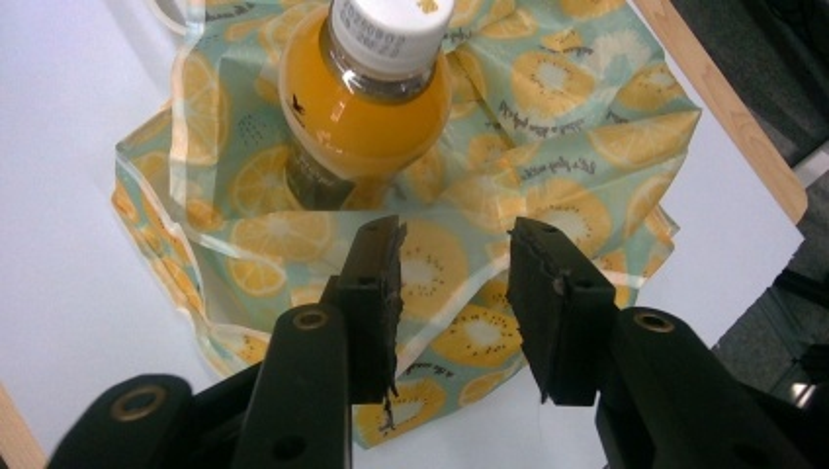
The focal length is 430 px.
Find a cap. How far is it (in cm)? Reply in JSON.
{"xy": [390, 32], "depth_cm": 10.2}
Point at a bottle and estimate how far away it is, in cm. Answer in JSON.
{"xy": [364, 69], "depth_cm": 11.7}
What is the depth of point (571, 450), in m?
0.26
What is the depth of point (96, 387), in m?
0.21
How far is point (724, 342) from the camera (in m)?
1.09
